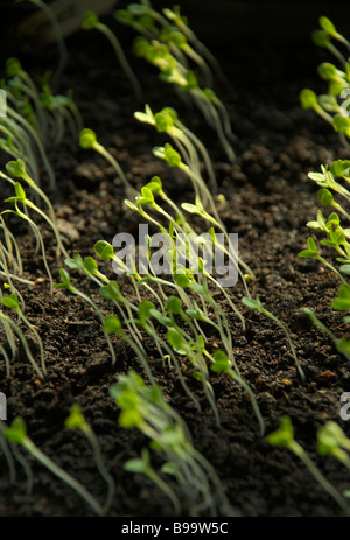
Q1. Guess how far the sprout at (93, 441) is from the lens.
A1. 31.7 centimetres

